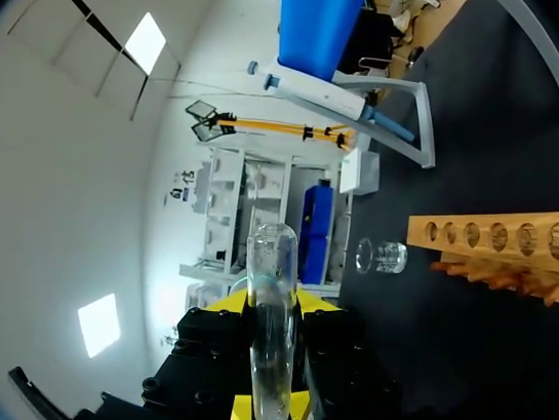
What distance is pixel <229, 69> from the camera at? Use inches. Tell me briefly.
The distance between the lens and pixel <229, 69> is 94.6 in.
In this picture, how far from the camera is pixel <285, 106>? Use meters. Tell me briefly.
Pixel <285, 106> is at a depth of 2.357 m.
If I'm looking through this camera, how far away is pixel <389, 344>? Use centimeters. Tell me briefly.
Measured from the camera, pixel <389, 344> is 31.9 cm away.
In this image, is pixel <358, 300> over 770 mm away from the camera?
no
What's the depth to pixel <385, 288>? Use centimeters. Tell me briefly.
The distance between the lens and pixel <385, 288> is 39.7 cm.
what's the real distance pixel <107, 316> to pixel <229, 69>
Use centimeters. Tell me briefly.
As the crow flies, pixel <107, 316> to pixel <229, 69> is 334.0 cm.
